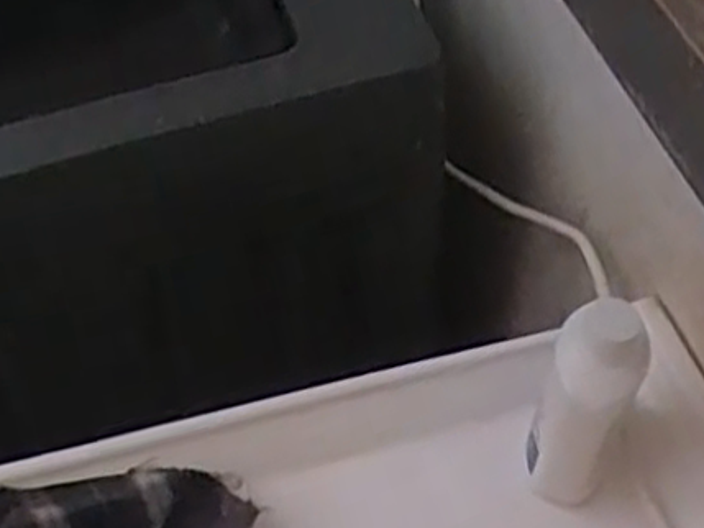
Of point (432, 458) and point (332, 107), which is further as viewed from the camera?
point (332, 107)

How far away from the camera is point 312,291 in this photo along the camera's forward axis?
2.771 ft

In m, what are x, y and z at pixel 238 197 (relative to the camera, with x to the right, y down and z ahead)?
(-0.081, -0.048, 0.750)

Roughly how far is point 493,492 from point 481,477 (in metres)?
0.011

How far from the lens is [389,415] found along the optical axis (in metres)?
0.612

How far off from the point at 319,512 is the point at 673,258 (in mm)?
260

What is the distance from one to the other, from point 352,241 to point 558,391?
1.076 feet

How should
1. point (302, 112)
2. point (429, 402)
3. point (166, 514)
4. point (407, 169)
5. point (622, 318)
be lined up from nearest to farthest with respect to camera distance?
point (622, 318) < point (166, 514) < point (429, 402) < point (302, 112) < point (407, 169)

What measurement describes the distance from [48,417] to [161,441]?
22.4 cm

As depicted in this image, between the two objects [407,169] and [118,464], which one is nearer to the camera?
[118,464]

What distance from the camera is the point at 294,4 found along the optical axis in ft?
4.094

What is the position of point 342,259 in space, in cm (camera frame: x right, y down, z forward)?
(-0.8, -0.3, 83.6)

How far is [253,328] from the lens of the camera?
0.832 m

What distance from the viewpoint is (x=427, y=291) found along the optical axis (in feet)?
2.883

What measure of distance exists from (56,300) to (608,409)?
1.250ft

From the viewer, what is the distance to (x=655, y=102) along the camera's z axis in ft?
1.125

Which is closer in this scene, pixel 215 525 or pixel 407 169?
pixel 215 525

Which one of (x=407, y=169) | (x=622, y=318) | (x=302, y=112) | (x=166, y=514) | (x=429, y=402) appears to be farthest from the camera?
(x=407, y=169)

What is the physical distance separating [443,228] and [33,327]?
324 millimetres

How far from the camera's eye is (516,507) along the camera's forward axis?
588 mm

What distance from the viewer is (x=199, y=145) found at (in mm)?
694

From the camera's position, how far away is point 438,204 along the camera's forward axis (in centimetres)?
82.3

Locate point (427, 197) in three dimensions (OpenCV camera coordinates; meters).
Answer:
(0.060, -0.053, 0.816)
